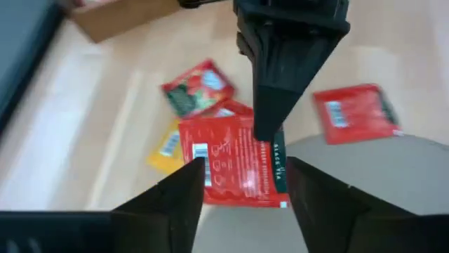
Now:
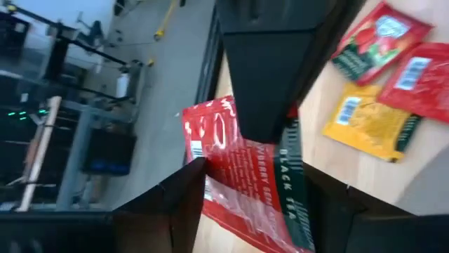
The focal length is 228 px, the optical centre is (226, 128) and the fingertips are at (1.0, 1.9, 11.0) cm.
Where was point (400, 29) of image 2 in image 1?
[218, 84]
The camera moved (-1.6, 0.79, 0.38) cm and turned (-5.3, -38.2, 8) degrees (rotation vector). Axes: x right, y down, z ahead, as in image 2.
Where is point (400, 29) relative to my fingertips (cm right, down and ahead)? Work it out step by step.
Match in image 1: (218, 84)
Lens distortion: small, but there's too little parallax to triangulate reliably
Estimated depth ≈ 21.8 cm
Right of the camera ≈ 16.8 cm
Down from the camera ≈ -9.6 cm
Offset = (right, down, depth) - fingertips = (16.8, -9.6, 21.8) - (1.0, 1.9, 11.0) = (15.8, -11.5, 10.8) cm
Is that point where the fingertips would close? no
